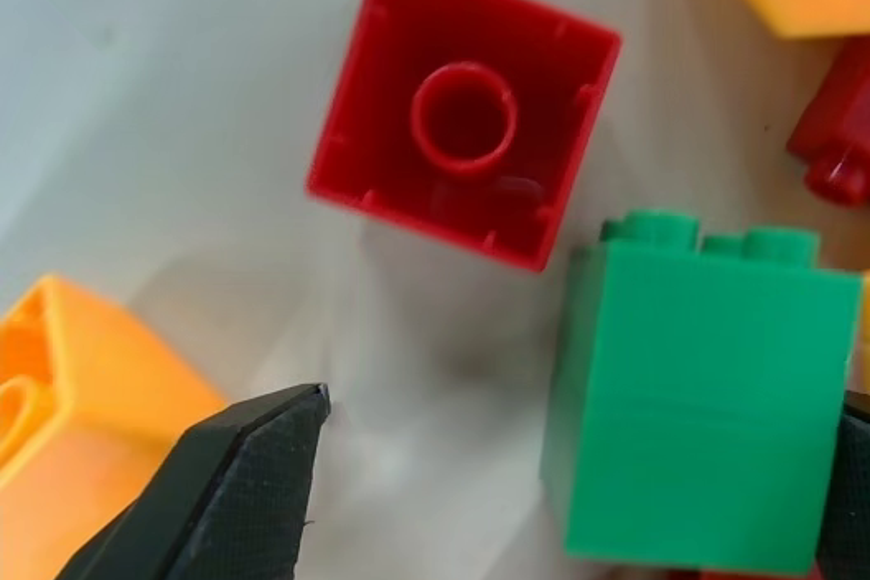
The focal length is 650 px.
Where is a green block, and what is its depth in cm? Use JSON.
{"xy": [697, 389], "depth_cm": 8.2}
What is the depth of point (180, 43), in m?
0.100
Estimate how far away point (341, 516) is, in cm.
11.3
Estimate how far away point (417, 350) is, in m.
0.109
